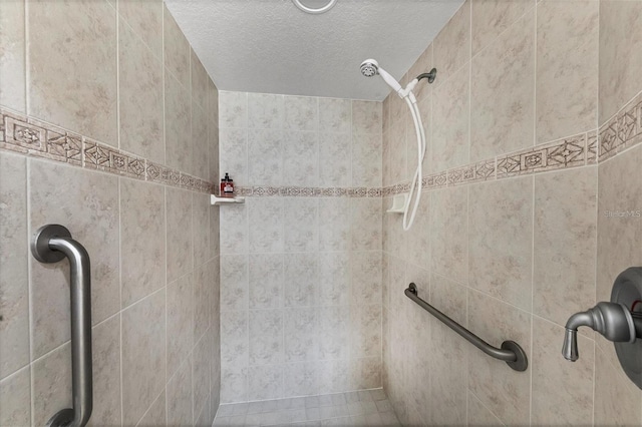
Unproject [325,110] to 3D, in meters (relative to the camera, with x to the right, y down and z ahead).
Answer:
(0.03, -0.69, 1.53)

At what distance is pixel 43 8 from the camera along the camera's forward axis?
0.44m

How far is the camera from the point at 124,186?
65 cm

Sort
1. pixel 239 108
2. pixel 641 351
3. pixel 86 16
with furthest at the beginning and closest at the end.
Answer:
pixel 239 108 → pixel 86 16 → pixel 641 351

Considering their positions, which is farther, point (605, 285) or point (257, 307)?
point (257, 307)

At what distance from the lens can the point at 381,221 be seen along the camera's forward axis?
1.60 metres

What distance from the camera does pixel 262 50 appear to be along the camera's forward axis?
1.09m

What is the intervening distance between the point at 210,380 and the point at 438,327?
127 cm

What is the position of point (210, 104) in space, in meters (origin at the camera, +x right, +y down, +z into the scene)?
(-0.64, -0.63, 1.31)

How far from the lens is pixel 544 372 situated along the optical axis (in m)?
0.56

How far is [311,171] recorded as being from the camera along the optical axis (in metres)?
1.53

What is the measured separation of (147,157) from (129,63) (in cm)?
27

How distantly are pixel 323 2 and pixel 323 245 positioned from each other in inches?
47.9

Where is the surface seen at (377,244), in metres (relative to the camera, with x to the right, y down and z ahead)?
(0.40, 0.21, 1.59)

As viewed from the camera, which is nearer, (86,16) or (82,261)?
(82,261)

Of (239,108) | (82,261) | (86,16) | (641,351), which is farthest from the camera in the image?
(239,108)

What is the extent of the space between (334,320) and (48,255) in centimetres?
143

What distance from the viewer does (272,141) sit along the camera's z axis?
1.49 m

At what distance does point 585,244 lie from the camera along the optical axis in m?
0.48

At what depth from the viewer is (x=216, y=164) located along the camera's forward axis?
1.41m

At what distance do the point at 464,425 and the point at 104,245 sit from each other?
1.29m

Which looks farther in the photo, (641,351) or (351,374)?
(351,374)

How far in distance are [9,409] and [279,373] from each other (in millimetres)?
1366
